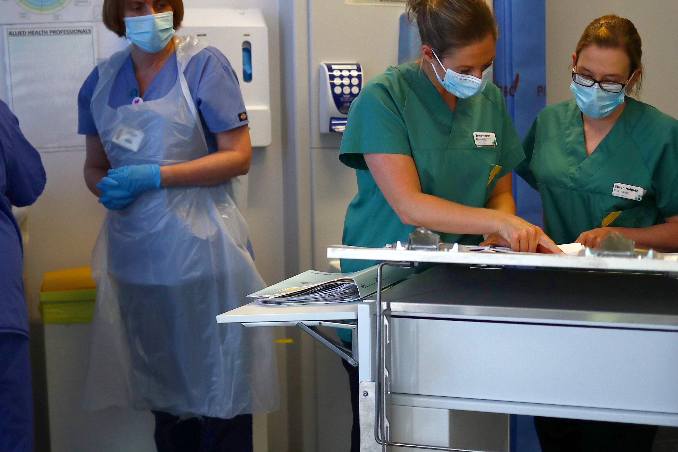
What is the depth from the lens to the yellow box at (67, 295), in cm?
254.5
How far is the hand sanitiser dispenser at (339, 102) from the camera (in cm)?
269.9
